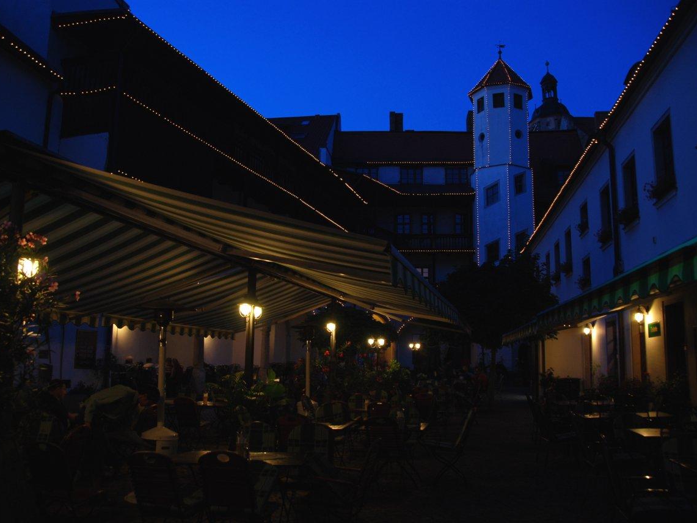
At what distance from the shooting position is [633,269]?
6586 mm

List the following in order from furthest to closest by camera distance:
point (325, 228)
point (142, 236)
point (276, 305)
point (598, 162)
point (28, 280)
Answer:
1. point (598, 162)
2. point (276, 305)
3. point (142, 236)
4. point (325, 228)
5. point (28, 280)

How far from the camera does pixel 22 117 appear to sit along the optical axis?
1289 centimetres

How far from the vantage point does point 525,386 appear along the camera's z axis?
1434 inches

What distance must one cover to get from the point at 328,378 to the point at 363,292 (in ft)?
13.5

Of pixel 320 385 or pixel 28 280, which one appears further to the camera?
pixel 320 385

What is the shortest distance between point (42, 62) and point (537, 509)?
40.7ft

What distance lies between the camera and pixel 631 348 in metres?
14.4

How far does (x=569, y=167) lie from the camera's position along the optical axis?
43643 millimetres

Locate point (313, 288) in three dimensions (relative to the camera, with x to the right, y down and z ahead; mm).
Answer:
(-662, 496, 11933)

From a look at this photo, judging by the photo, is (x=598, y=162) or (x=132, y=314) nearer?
(x=132, y=314)

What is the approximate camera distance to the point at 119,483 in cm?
761

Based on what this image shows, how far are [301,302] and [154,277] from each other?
19.3ft

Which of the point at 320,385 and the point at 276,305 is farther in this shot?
the point at 320,385

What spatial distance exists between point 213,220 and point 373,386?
9.74 metres

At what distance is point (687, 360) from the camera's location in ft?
35.5

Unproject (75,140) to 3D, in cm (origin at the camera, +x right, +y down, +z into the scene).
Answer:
(-606, -269, 1406)

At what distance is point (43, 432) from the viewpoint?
6.22 m

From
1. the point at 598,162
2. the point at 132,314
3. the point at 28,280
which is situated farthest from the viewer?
the point at 598,162

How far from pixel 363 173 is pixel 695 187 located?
36.0 meters

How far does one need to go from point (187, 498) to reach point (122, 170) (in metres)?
10.7

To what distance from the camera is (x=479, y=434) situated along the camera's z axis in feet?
44.0

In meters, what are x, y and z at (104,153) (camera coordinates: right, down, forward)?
(-5.28, -2.33, 13.72)
